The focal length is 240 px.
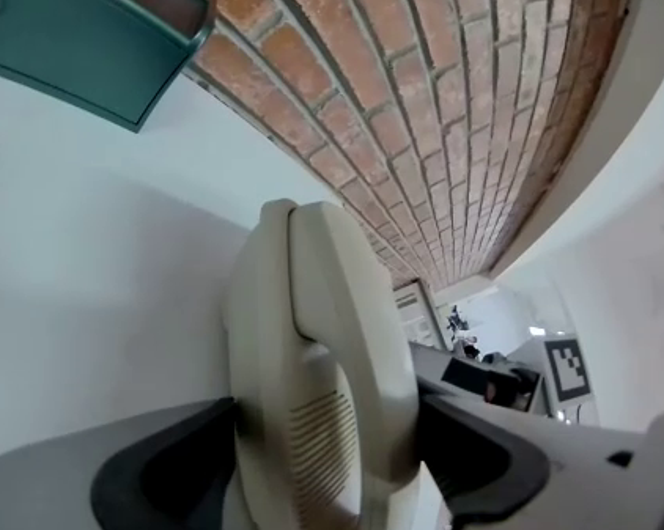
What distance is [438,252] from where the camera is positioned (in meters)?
1.130

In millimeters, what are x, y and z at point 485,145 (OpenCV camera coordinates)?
(351, -282, 468)

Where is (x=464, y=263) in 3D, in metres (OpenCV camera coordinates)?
(0.969, -0.022, 1.606)

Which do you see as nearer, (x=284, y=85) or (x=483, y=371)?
(x=483, y=371)

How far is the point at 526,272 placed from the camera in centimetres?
222.8

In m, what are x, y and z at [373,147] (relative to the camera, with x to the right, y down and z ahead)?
(0.073, -0.210, 0.400)

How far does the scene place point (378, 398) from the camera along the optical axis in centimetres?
6.9

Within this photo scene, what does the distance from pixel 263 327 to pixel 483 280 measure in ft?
9.792

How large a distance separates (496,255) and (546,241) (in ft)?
2.216

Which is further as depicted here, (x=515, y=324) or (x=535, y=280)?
(x=515, y=324)

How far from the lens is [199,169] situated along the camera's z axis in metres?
0.178

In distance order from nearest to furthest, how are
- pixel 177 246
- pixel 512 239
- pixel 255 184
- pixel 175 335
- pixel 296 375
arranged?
pixel 296 375, pixel 175 335, pixel 177 246, pixel 255 184, pixel 512 239

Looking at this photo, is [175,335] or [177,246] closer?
[175,335]

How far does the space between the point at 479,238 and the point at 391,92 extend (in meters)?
1.068

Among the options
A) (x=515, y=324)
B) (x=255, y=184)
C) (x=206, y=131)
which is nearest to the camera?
(x=206, y=131)

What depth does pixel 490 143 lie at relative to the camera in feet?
1.526

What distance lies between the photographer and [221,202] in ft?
0.619

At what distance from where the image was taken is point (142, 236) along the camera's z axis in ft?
0.379

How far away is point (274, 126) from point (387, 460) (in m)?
0.368

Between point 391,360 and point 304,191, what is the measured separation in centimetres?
32.7

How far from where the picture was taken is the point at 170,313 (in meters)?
0.115

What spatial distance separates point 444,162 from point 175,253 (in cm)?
55.1

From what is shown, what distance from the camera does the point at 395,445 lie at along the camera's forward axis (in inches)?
2.54
